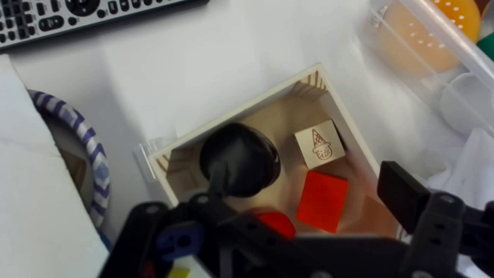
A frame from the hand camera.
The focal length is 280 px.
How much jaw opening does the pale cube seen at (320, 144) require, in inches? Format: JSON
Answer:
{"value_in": 1.2}
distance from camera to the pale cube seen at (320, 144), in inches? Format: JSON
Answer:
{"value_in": 8.3}
